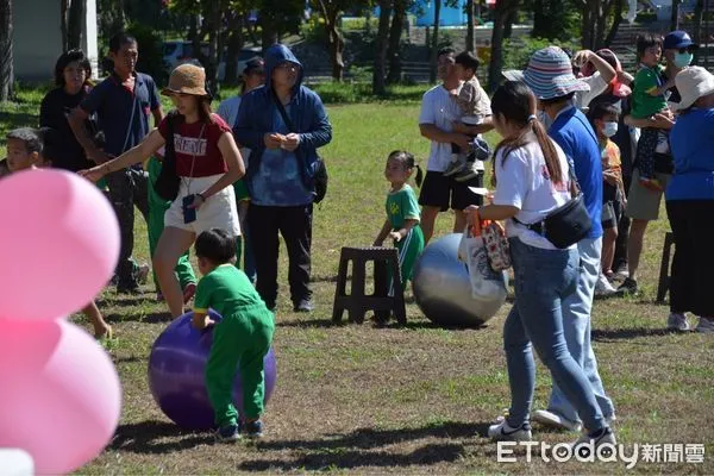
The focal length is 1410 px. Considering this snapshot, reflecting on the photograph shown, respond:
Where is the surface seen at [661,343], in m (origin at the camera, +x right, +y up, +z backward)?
(2.18, -0.76, -10.16)

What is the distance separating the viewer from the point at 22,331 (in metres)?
4.15

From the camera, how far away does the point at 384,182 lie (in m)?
20.7

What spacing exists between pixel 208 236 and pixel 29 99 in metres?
28.0

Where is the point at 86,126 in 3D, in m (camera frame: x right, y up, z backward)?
(-2.18, 0.90, -11.41)

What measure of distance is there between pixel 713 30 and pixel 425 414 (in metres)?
56.1

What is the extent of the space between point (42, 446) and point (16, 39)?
47618 mm

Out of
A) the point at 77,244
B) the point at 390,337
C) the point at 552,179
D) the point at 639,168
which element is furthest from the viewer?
the point at 639,168

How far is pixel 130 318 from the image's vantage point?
10938 millimetres

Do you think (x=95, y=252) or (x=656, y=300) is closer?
(x=95, y=252)

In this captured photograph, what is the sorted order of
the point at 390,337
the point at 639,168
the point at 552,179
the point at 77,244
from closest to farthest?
1. the point at 77,244
2. the point at 552,179
3. the point at 390,337
4. the point at 639,168

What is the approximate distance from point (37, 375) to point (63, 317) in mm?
197

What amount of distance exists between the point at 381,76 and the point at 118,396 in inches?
1627

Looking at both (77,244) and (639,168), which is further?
(639,168)

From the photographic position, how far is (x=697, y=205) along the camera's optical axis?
9.88 metres

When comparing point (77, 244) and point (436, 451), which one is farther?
point (436, 451)

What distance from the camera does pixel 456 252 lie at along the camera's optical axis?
10586 mm

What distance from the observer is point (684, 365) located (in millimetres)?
9273

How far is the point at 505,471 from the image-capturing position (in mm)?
6773

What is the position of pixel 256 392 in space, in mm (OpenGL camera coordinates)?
(-522, -799, -7336)

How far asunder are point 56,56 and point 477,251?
4605cm

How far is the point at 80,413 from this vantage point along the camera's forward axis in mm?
4168

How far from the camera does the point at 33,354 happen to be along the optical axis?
4.13 metres
